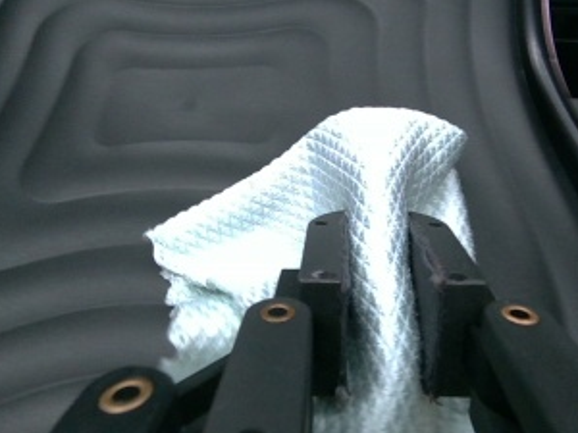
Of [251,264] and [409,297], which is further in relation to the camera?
[251,264]

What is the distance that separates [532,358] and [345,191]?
5.1 centimetres

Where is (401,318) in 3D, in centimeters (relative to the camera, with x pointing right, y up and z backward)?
(2.1, -1.9, -7.6)

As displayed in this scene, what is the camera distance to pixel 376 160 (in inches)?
3.53

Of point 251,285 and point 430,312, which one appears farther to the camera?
point 251,285

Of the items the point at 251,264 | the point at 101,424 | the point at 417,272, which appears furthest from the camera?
the point at 251,264

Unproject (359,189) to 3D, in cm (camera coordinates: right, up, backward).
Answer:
(1.5, 0.6, -8.9)

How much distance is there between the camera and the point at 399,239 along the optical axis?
83 mm

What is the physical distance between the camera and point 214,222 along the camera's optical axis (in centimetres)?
10.5

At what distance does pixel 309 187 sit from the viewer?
0.330ft

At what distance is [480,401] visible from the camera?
61mm

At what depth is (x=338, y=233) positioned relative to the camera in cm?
8.4

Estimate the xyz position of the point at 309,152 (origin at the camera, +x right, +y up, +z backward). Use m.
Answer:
(0.005, 0.015, -0.100)

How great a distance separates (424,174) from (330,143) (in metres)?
0.023

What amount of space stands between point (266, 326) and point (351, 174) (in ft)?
0.138

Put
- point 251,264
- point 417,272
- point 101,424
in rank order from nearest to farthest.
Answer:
point 101,424 < point 417,272 < point 251,264

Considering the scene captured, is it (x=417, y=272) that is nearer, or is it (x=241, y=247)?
(x=417, y=272)

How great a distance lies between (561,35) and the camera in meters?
1.319

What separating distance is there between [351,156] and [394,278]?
0.029 metres

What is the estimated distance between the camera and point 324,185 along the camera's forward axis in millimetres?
98

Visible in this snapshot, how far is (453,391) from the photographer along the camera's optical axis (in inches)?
2.74
